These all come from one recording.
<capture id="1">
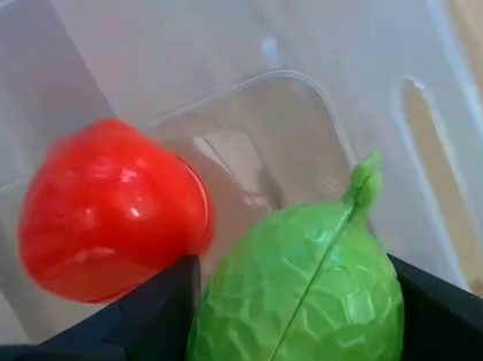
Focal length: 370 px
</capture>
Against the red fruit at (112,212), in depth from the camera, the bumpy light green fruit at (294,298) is closer.
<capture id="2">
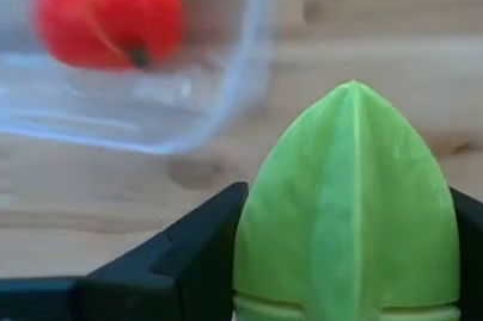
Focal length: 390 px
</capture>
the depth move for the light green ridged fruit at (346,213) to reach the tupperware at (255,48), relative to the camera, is farther
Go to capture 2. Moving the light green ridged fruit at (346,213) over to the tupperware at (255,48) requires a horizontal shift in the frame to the left.
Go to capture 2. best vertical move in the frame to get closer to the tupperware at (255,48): up
